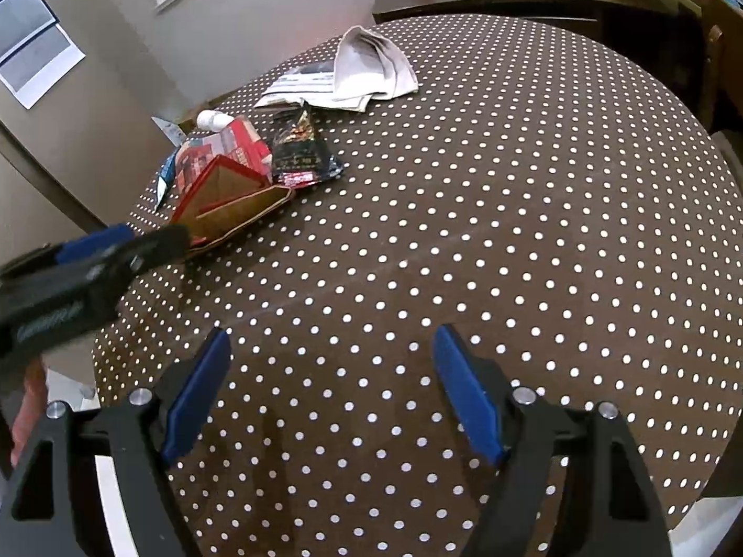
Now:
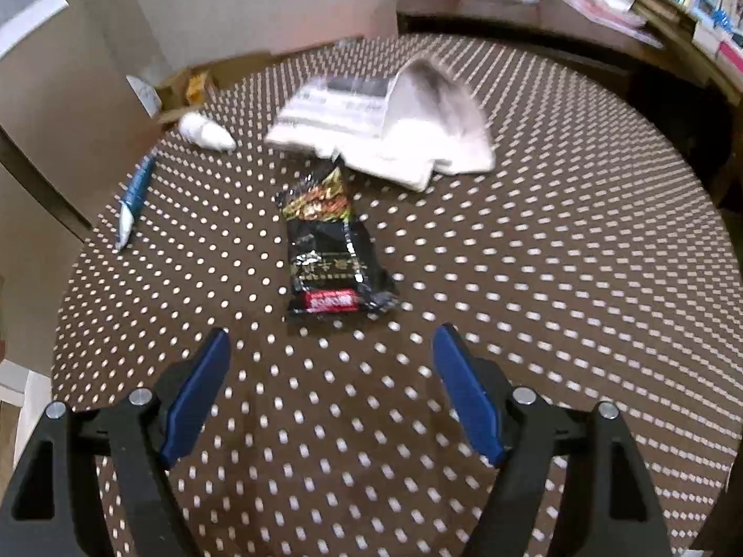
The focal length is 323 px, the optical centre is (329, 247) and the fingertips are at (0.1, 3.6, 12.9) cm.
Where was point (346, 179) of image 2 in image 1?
[311, 115]
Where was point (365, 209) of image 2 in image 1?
[326, 135]
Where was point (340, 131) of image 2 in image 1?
[307, 92]
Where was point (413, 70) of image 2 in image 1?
[355, 40]
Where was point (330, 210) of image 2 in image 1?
[302, 136]
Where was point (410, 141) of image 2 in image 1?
[356, 87]
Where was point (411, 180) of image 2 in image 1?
[353, 106]
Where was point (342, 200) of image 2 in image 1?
[309, 129]
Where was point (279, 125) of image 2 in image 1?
[263, 97]
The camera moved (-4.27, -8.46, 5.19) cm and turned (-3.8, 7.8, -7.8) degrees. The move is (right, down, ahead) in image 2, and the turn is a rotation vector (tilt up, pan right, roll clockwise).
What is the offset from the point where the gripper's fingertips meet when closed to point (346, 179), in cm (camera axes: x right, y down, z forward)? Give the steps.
In image 1: (311, 115)
Lens distortion: too large to triangulate
Depth by eye: about 18.3 cm
Right of the camera = (x - centre x) * depth / focal length = (346 - 329) * 18.3 / 323 = 1.0 cm
Down from the camera = (y - centre y) * depth / focal length = (179 - 247) * 18.3 / 323 = -3.9 cm
From the fingertips = (right, down, depth) - fingertips = (1.0, -3.9, 18.3) - (0.1, 3.6, 12.9) = (0.9, -7.5, 5.4) cm
Would closing now pinch that exact spot? no
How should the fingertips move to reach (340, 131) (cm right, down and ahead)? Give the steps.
In image 1: (307, 92)
Lens distortion: too large to triangulate
Depth by eye: about 20.1 cm
Right of the camera: about 0.7 cm
Down from the camera: about -7.6 cm
From the fingertips = (right, down, depth) - fingertips = (0.7, -7.6, 20.1) - (0.1, 3.6, 12.9) = (0.6, -11.2, 7.2) cm
Would closing now pinch that exact spot? no
